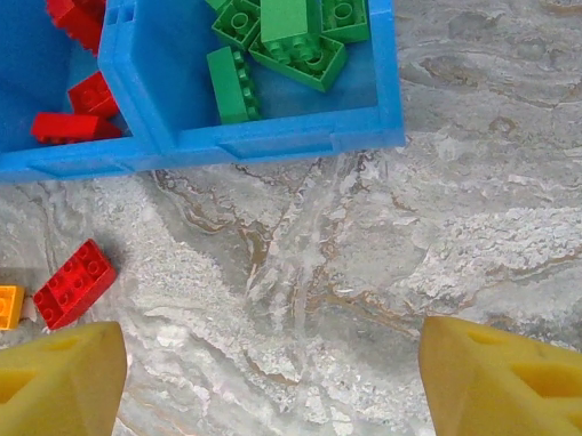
Is the red block seen at 87,274 currently to the left of your hand?
(A) Yes
(B) No
A
To get to the glossy red brick seen at 92,97, does the red block seen at 87,274 need to travel up or down in the frame?
(A) down
(B) up
B
right or left: which way should the glossy red brick seen at 92,97 be moved, in this photo, to come into line with the gripper?
(A) right
(B) left
A
